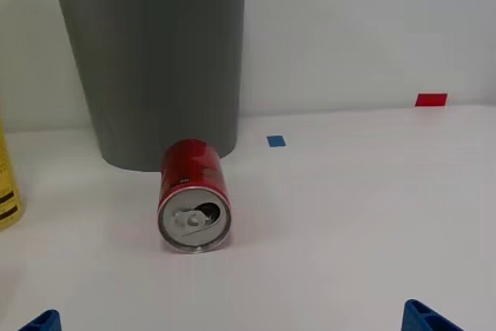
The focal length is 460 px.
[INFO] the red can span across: 4.6 centimetres.
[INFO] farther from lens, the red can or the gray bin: The gray bin.
